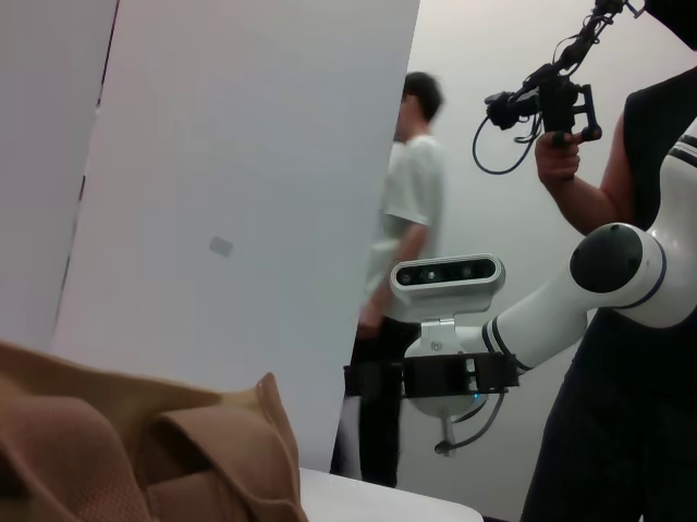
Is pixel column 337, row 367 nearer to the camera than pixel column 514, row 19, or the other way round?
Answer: pixel column 337, row 367
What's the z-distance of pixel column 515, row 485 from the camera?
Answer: about 207.6 centimetres
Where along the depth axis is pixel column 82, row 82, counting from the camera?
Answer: about 86.0 centimetres
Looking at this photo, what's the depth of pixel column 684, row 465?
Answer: about 84.7 centimetres
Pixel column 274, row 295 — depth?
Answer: about 86.8 centimetres
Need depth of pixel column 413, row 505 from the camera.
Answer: about 75.9 centimetres
